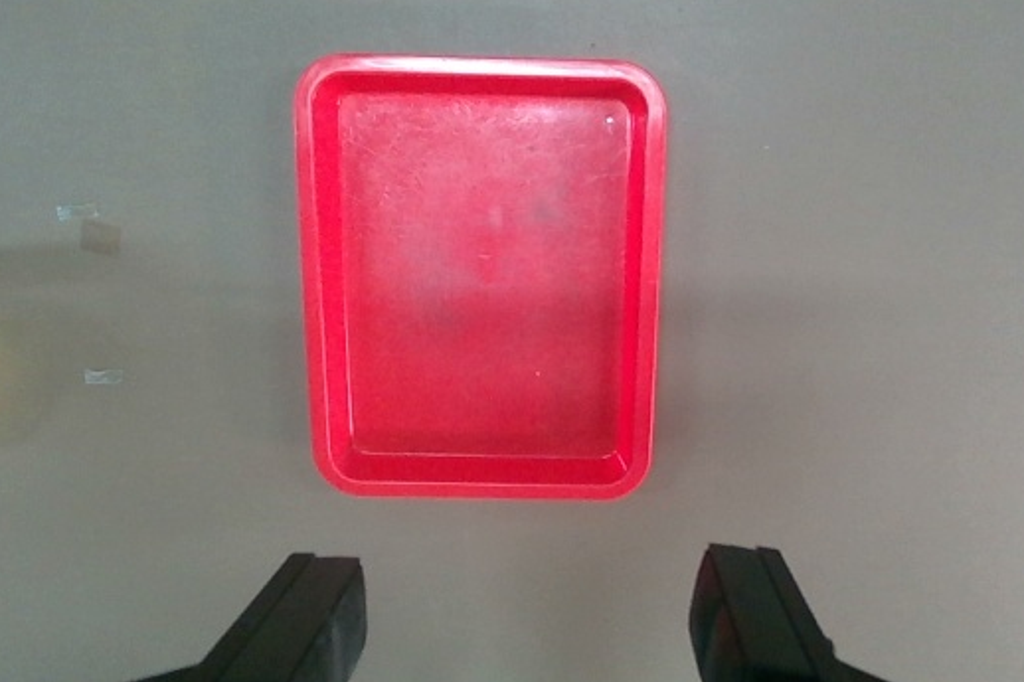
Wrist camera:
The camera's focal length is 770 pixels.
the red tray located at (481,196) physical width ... 26.4 cm.
